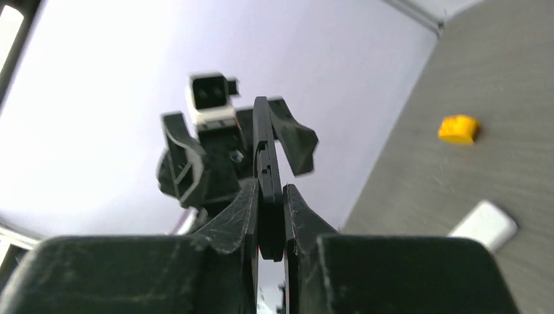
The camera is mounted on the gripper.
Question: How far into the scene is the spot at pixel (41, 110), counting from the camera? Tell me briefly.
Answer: Roughly 712 mm from the viewpoint.

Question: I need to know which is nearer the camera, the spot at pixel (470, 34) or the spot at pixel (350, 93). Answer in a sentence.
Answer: The spot at pixel (470, 34) is closer to the camera.

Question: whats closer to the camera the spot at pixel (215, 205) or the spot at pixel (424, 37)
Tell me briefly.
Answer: The spot at pixel (215, 205).

